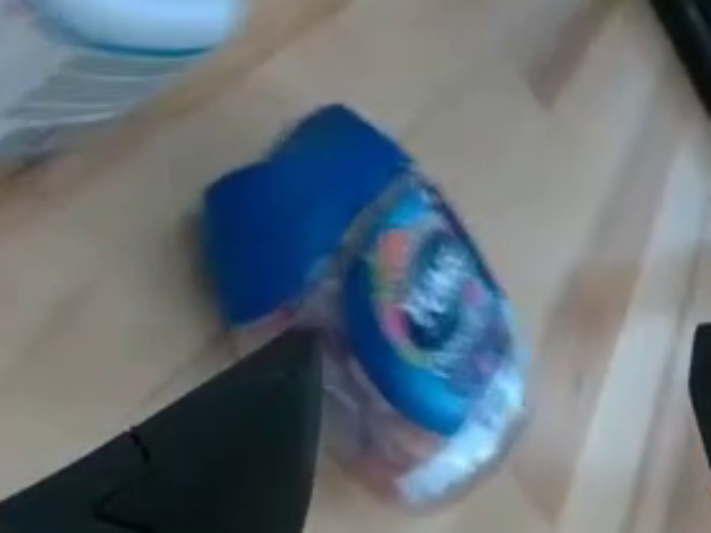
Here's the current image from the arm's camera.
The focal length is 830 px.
Prompt: Tell me how far into the scene point x=181, y=118 sits, measured from the camera.
A) 110 mm
B) 211 mm
Response: B

Prompt: How far from the camera would you say point x=392, y=52 is?
A) 286 mm
B) 194 mm
Response: A

Prompt: How much more distant from the viewpoint is point x=549, y=326 than point x=290, y=252?
A) 229 mm
B) 129 mm
Response: B

Prompt: What distance is there between point x=377, y=521 and point x=392, y=52?
A) 299 mm
B) 1083 mm
C) 569 mm
D) 157 mm
Response: D

